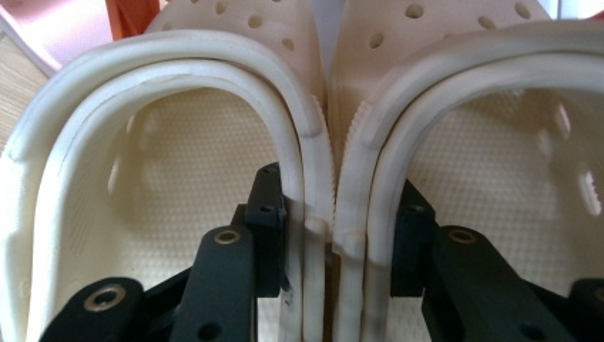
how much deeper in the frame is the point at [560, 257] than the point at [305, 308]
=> Approximately 0.023m.
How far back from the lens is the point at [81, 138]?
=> About 0.095m.
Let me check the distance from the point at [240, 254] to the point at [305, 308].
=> About 0.035m.
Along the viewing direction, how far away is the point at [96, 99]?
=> That's 0.090m.
